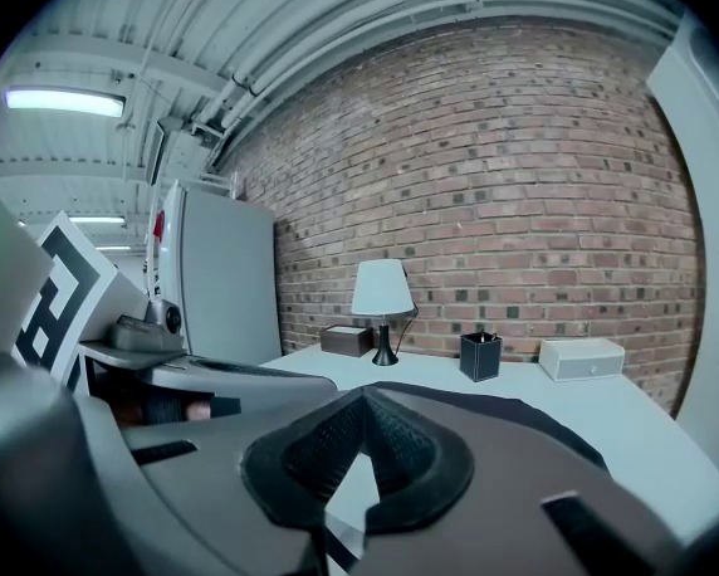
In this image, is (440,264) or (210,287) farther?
(210,287)

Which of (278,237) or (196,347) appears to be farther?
(278,237)

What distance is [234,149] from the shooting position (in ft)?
5.096

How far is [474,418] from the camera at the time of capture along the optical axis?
0.212 ft

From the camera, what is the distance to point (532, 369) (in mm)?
446

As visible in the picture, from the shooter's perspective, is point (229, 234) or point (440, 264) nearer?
point (440, 264)

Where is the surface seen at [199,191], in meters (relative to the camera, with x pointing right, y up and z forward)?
(-0.742, 0.452, 0.678)

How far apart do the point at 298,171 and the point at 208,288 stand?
83.1 centimetres

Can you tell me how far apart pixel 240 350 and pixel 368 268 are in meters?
0.805

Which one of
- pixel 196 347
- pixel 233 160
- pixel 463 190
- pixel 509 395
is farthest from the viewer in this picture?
pixel 233 160

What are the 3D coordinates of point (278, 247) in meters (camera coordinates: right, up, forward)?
(-0.520, 0.265, 1.155)

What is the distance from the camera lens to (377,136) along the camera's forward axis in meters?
0.754

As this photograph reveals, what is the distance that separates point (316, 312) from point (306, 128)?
1.152m

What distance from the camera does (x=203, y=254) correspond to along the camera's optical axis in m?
0.722

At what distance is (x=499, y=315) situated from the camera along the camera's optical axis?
565mm

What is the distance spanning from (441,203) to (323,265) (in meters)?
0.618

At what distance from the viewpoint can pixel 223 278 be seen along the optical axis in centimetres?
81.1

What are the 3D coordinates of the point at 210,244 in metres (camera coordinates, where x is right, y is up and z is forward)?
(-0.698, 0.209, 0.751)

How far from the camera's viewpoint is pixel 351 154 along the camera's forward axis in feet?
2.734

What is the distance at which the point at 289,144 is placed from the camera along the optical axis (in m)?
1.072

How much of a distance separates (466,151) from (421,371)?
0.817 meters

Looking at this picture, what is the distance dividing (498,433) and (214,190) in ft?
6.336

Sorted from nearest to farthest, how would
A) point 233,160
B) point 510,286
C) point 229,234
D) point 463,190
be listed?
point 510,286 → point 463,190 → point 229,234 → point 233,160
